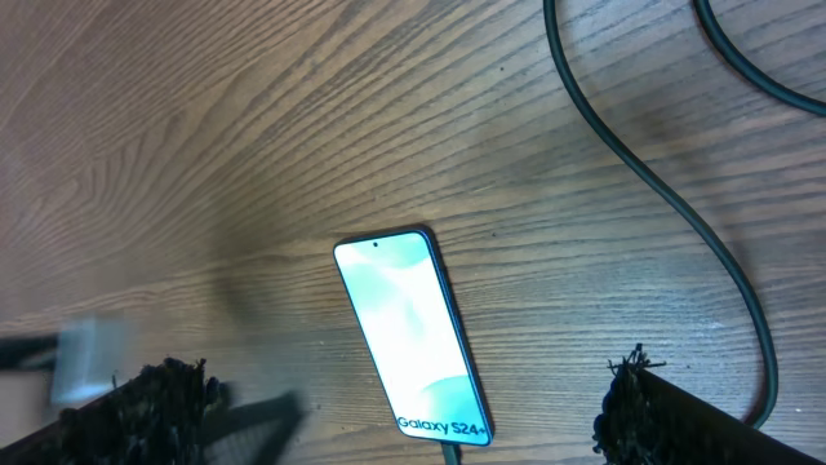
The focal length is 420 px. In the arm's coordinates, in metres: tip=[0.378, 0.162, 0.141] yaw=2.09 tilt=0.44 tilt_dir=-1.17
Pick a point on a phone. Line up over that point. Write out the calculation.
Phone: pixel (391, 269)
Where the gripper would land: (530, 202)
Offset right in the picture ~ -0.079 m
Offset up in the picture ~ -0.053 m
Picture right, in the arm's axes = (cos(yaw), sin(yaw)) = (cos(2.09), sin(2.09)) = (-0.496, 0.868)
Picture up, in the arm's axes = (-sin(yaw), cos(yaw)) = (-0.868, -0.496)
Move = offset right * picture right + offset up * picture up = -0.079 * (-0.496, 0.868) + (-0.053) * (-0.868, -0.496) = (0.085, -0.042) m
Goal = tip + move = (0.378, 0.162) + (0.085, -0.042) = (0.463, 0.120) m
Length of the move = sqrt(0.085**2 + (-0.042)**2) = 0.095 m
Lined up to begin with (within 0.02 m)? 0.095 >= 0.02, so no
